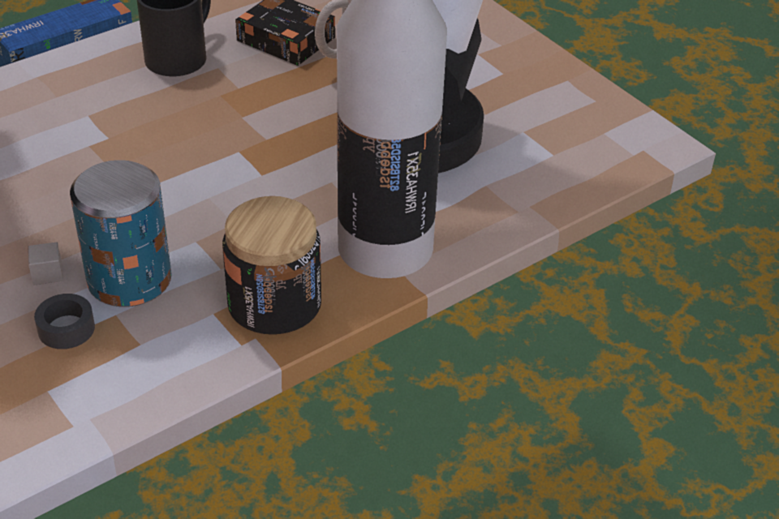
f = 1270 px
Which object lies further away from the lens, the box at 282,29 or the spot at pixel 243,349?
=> the box at 282,29
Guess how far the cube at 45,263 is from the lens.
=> 110.2 cm
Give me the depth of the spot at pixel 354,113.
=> 102.5 cm
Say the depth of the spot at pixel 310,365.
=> 107.2 cm
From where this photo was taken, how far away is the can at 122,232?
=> 103.7 cm
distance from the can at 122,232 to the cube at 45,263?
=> 10.7 cm
